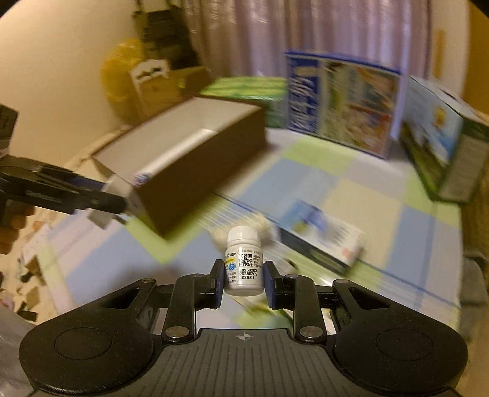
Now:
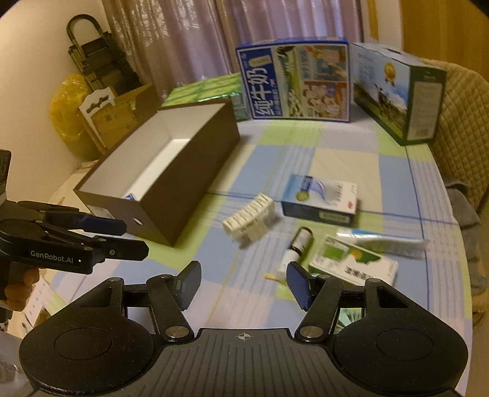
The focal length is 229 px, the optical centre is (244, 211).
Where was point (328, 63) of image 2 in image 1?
[376, 91]
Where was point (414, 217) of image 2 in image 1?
[414, 284]
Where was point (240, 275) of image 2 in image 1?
hidden
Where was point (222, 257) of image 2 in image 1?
[202, 263]
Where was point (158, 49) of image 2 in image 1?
[221, 34]
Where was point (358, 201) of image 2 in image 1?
[361, 250]
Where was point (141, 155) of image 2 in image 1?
[166, 137]
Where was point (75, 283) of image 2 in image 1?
[68, 238]
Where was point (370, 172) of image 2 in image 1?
[386, 220]
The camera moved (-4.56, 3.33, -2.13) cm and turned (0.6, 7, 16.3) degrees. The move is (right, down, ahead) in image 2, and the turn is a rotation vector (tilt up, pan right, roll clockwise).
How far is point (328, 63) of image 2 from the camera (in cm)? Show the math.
Match in image 1: (376, 91)
Lens distortion: too large to triangulate
Depth by eye ≈ 43.3 cm
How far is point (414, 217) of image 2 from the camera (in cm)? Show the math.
Match in image 1: (414, 284)
Lens distortion: too large to triangulate
Depth by eye ≈ 31.7 cm
